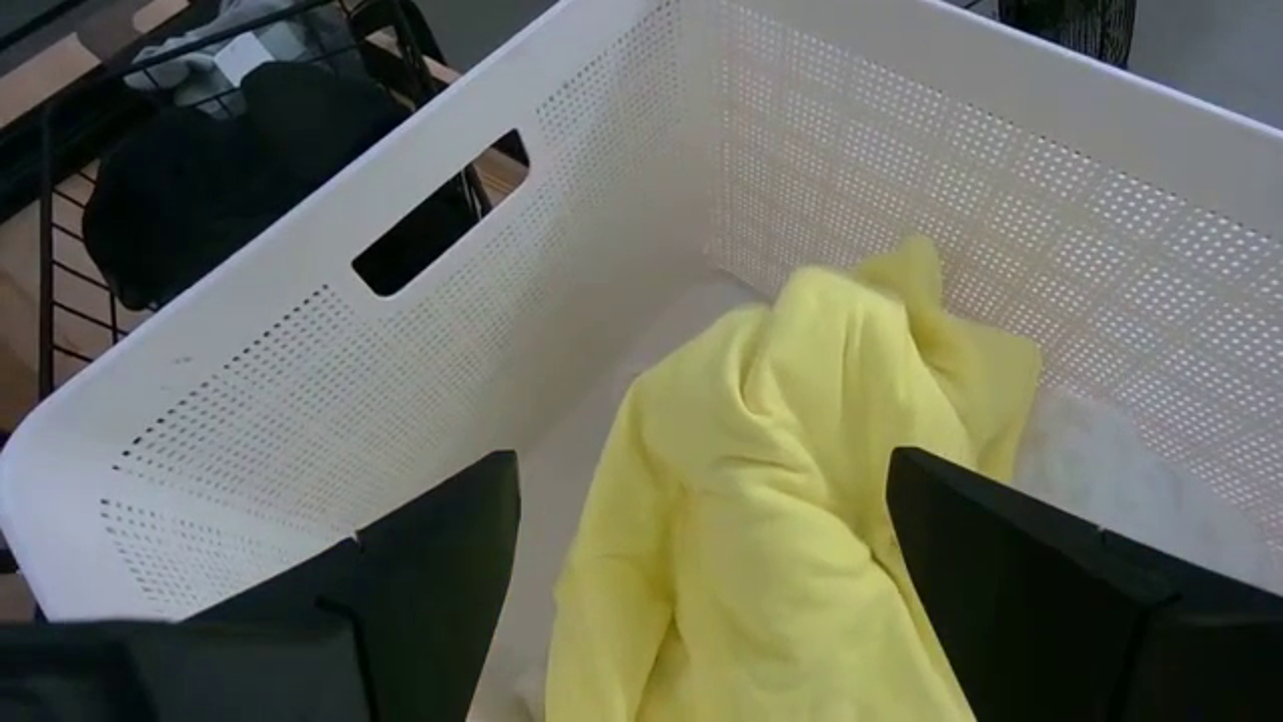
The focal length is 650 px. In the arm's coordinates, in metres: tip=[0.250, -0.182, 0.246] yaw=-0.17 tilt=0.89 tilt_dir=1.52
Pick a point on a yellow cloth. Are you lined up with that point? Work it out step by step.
Yellow cloth: pixel (742, 614)
Spot straight below the gripper: (738, 594)
Gap right in the image ~ 0.000 m
Gap up in the image ~ -0.006 m
Image right, in the arm's axes = (cos(yaw), sin(yaw)) = (cos(-0.17), sin(-0.17)) = (0.986, -0.169)
Image up, in the arm's axes = (-sin(yaw), cos(yaw)) = (0.169, 0.986)
Move = gap right * image right + gap up * image up = 0.000 * (0.986, -0.169) + (-0.006) * (0.169, 0.986) = (-0.001, -0.006) m
Goal = tip + move = (0.250, -0.182) + (-0.001, -0.006) = (0.249, -0.188) m
Length of the move = sqrt((-0.001)**2 + (-0.006)**2) = 0.006 m
Lined up (within 0.02 m)? 0.006 < 0.02, so yes
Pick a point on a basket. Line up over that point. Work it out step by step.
Basket: pixel (758, 133)
Spot straight below the gripper: (738, 594)
Gap right in the image ~ 0.022 m
Gap up in the image ~ 0.207 m
Image right, in the arm's axes = (cos(yaw), sin(yaw)) = (cos(-0.17), sin(-0.17)) = (0.986, -0.169)
Image up, in the arm's axes = (-sin(yaw), cos(yaw)) = (0.169, 0.986)
Move = gap right * image right + gap up * image up = 0.022 * (0.986, -0.169) + 0.207 * (0.169, 0.986) = (0.057, 0.200) m
Goal = tip + move = (0.250, -0.182) + (0.057, 0.200) = (0.307, 0.018) m
Length of the move = sqrt(0.057**2 + 0.200**2) = 0.208 m
Lined up before the move (within 0.02 m)? 0.208 >= 0.02, so no
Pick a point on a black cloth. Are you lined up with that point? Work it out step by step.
Black cloth: pixel (203, 177)
Spot straight below the gripper: (738, 594)
Gap right in the image ~ -0.238 m
Gap up in the image ~ 0.186 m
Image right, in the arm's axes = (cos(yaw), sin(yaw)) = (cos(-0.17), sin(-0.17)) = (0.986, -0.169)
Image up, in the arm's axes = (-sin(yaw), cos(yaw)) = (0.169, 0.986)
Move = gap right * image right + gap up * image up = -0.238 * (0.986, -0.169) + 0.186 * (0.169, 0.986) = (-0.203, 0.224) m
Goal = tip + move = (0.250, -0.182) + (-0.203, 0.224) = (0.047, 0.042) m
Length of the move = sqrt((-0.203)**2 + 0.224**2) = 0.302 m
Lined up (within 0.02 m)? 0.302 >= 0.02, so no
